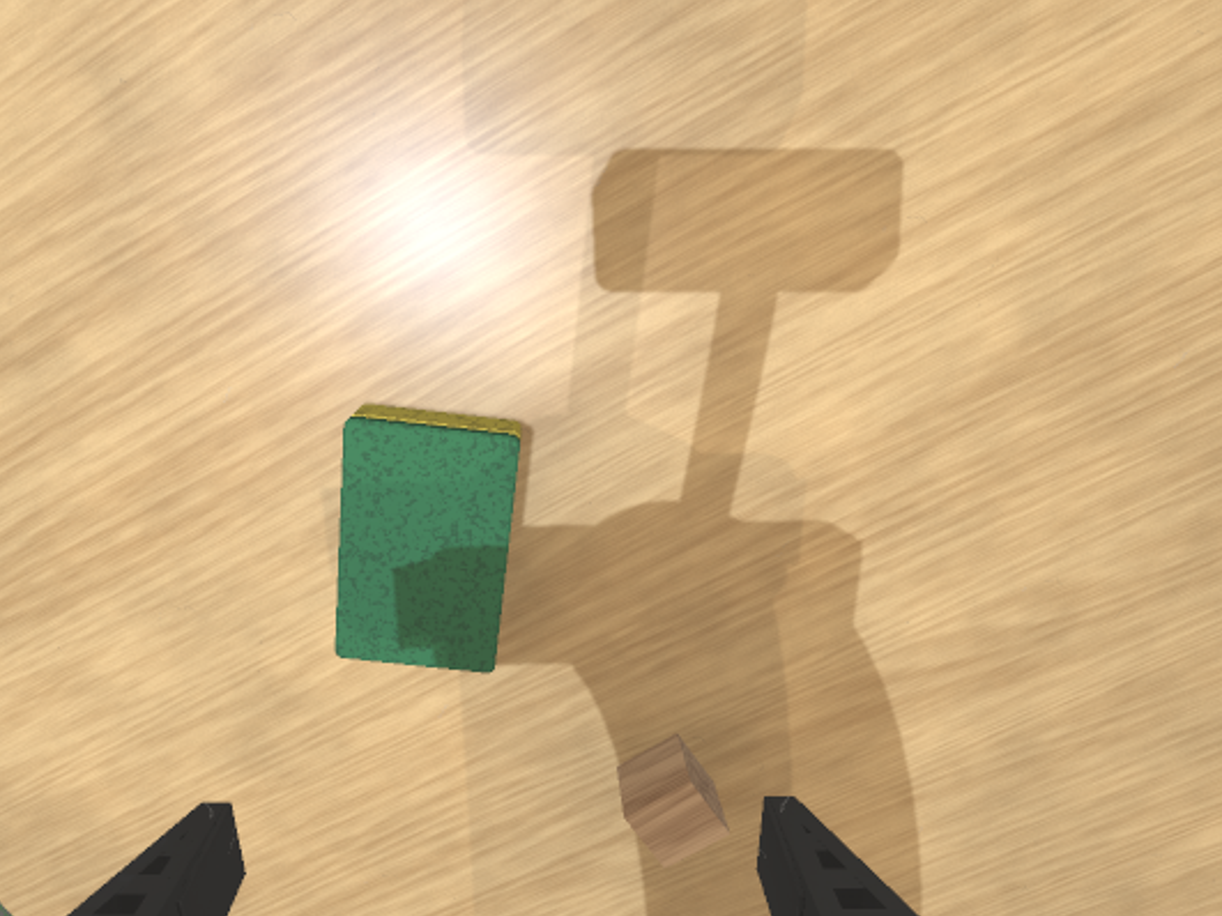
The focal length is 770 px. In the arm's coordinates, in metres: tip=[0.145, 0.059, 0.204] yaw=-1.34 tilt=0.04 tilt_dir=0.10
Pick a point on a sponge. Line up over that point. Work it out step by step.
Sponge: at (424, 537)
Where the gripper would land: (520, 506)
Error right in the image ≈ -0.033 m
Error up in the image ≈ -0.001 m
Image right, in the arm's axes = (cos(yaw), sin(yaw)) = (cos(-1.34), sin(-1.34)) = (0.229, -0.973)
Image up, in the arm's axes = (-sin(yaw), cos(yaw)) = (0.973, 0.229)
Move = error right × image right + error up × image up = -0.033 × (0.229, -0.973) + (-0.001) × (0.973, 0.229) = (-0.009, 0.032) m
New position = tip + move = (0.145, 0.059) + (-0.009, 0.032) = (0.136, 0.091) m
Distance to move = √((-0.009)² + 0.032²) = 0.033 m
Lined up already (within 0.02 m)? 0.033 ≥ 0.02, so no
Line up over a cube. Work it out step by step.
Cube: at (670, 802)
Where the gripper would land: (520, 506)
Error right in the image ≈ 0.055 m
Error up in the image ≈ -0.111 m
Image right, in the arm's axes = (cos(yaw), sin(yaw)) = (cos(-1.34), sin(-1.34)) = (0.229, -0.973)
Image up, in the arm's axes = (-sin(yaw), cos(yaw)) = (0.973, 0.229)
Move = error right × image right + error up × image up = 0.055 × (0.229, -0.973) + (-0.111) × (0.973, 0.229) = (-0.095, -0.079) m
New position = tip + move = (0.145, 0.059) + (-0.095, -0.079) = (0.050, -0.020) m
Distance to move = √((-0.095)² + (-0.079)²) = 0.124 m
Lined up already (within 0.02 m)? 0.124 ≥ 0.02, so no
